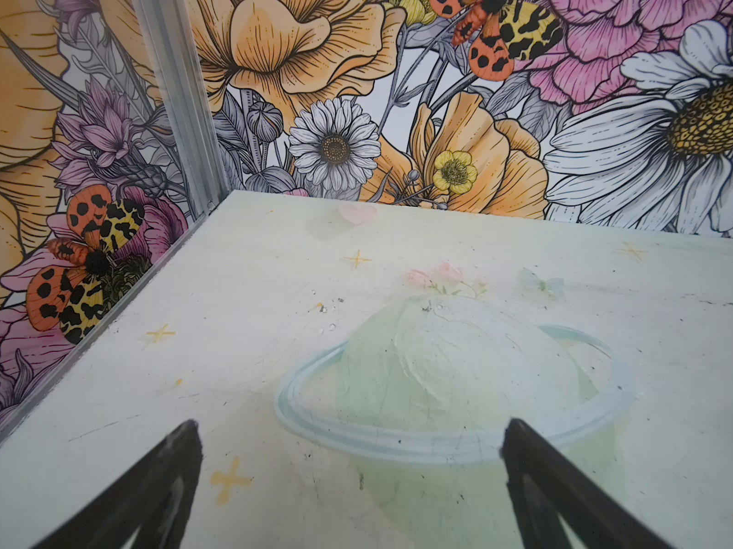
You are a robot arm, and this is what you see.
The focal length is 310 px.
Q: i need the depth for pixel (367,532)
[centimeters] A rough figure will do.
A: 17
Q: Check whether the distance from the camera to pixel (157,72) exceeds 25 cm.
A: yes
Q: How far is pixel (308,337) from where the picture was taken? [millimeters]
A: 265
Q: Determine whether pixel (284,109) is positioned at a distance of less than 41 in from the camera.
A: yes
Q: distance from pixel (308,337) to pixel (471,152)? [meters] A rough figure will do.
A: 0.32
